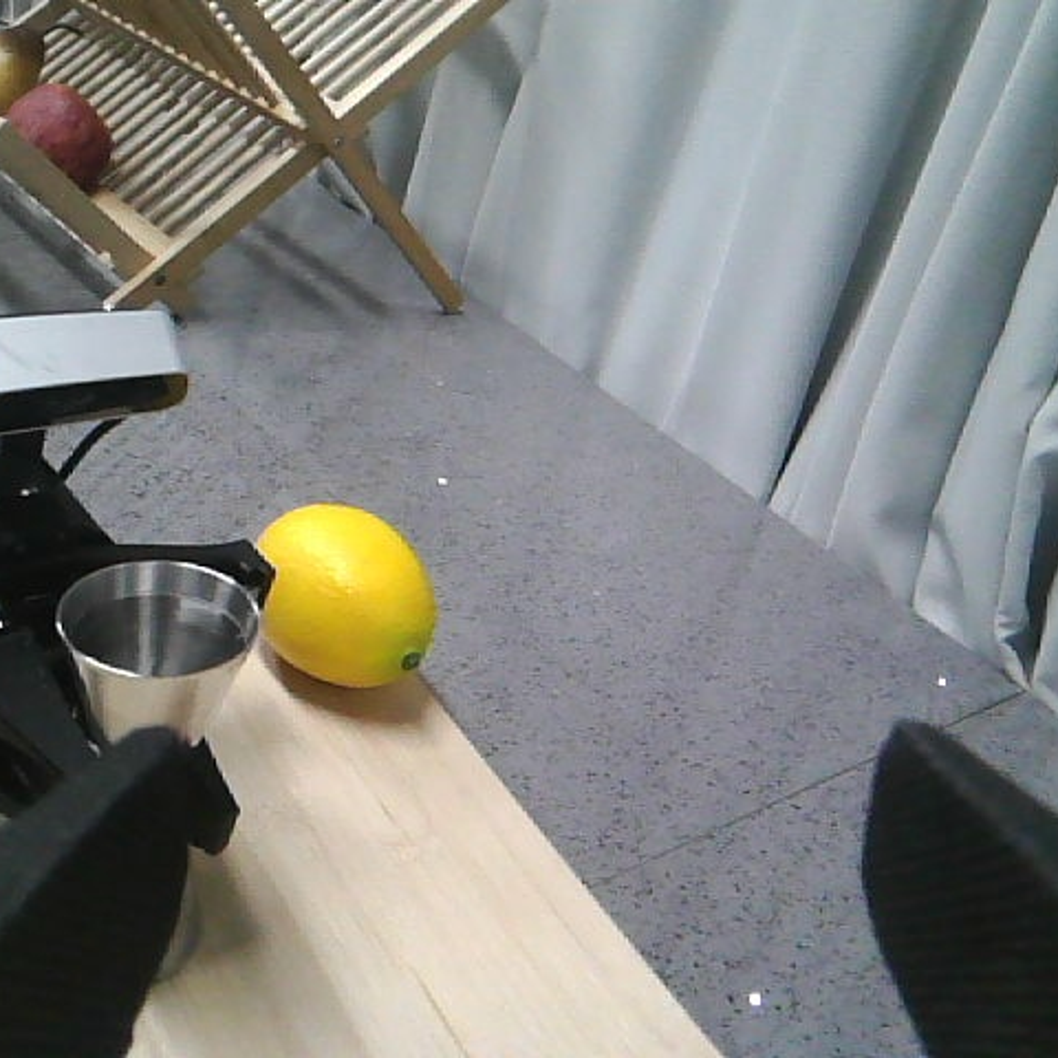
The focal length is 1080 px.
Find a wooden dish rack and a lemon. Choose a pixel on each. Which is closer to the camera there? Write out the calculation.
Wooden dish rack: pixel (223, 98), depth ≈ 81.0 cm
Lemon: pixel (351, 607), depth ≈ 39.7 cm
Comparison: 39.7 < 81.0
Closer: lemon
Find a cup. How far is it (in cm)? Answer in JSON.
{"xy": [159, 633], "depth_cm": 25.6}
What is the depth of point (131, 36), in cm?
88.0
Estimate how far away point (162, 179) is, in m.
0.790
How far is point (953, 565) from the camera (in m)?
0.641
